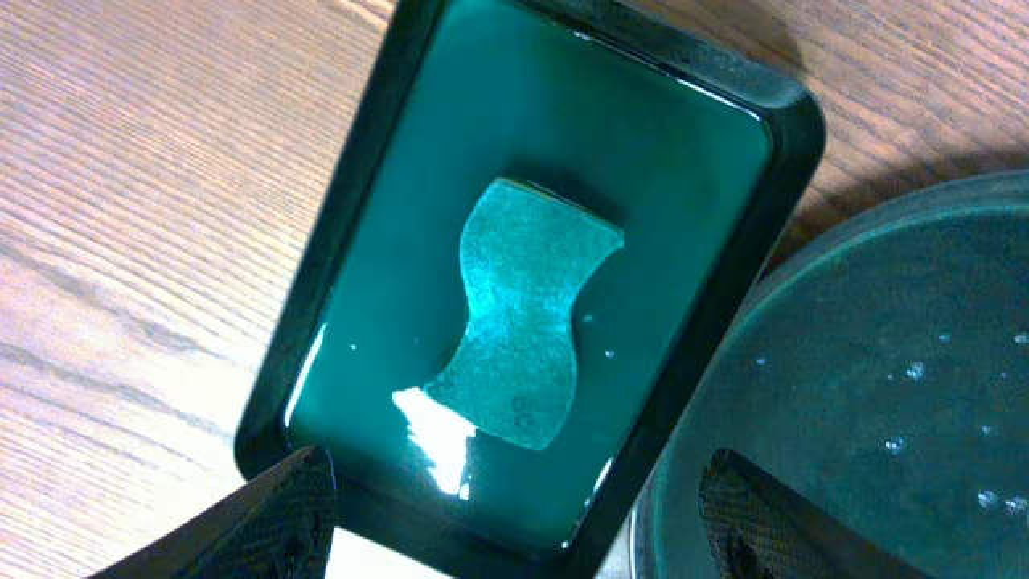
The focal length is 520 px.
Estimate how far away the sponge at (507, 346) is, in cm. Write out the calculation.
Actual size ≈ 11.5 cm
Endpoints: (481, 429), (556, 197)
Apparent size = √((556 − 481)² + (429 − 197)²) = 244 px
Depth = focal length × actual size / apparent size = 520 × 11.5 / 244 = 24.5 cm
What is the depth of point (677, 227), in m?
0.264
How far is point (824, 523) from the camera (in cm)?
6.6
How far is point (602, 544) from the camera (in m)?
0.272
